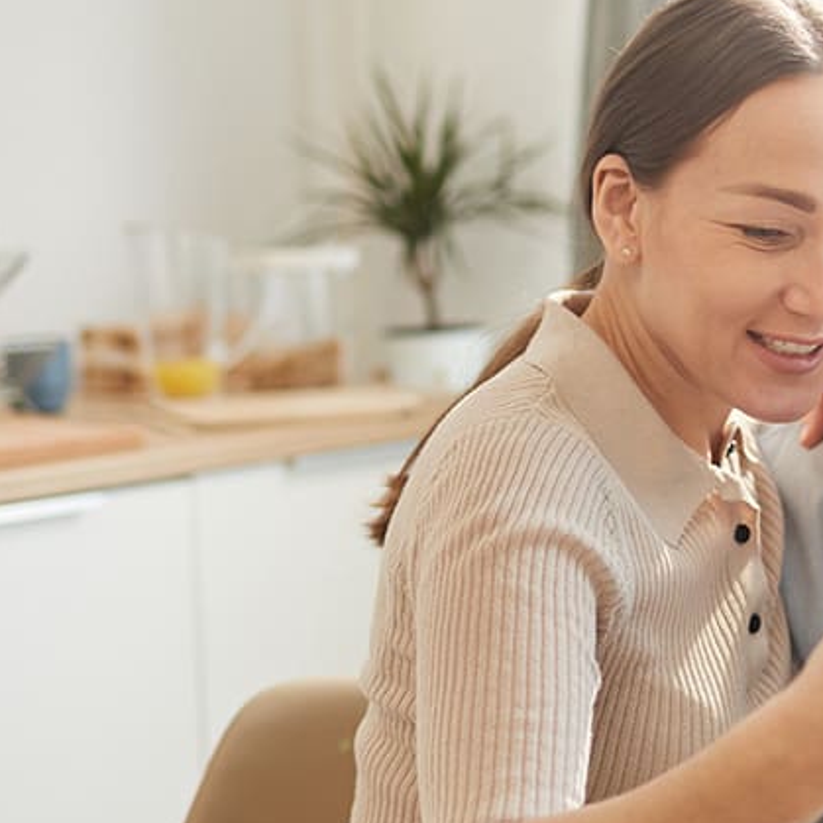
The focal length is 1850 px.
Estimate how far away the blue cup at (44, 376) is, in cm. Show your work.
Edge pixels: (39, 339), (39, 415)
True span ≈ 10.0 cm
Apparent span = 415 − 339 = 76 px
Distance = focal length × true span / apparent span = 1850 × 10.0 / 76 = 243.4 cm
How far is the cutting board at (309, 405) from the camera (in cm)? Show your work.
Edge pixels: (165, 415), (428, 399)
True span ≈ 36.3 cm
Apparent span = √((428 − 165)² + (415 − 399)²) = 263 px
Distance = focal length × true span / apparent span = 1850 × 36.3 / 263 = 255.3 cm
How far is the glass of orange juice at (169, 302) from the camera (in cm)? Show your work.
Edge pixels: (175, 229), (177, 398)
True span ≈ 24.4 cm
Apparent span = √((177 − 175)² + (398 − 229)²) = 169 px
Distance = focal length × true span / apparent span = 1850 × 24.4 / 169 = 267.1 cm
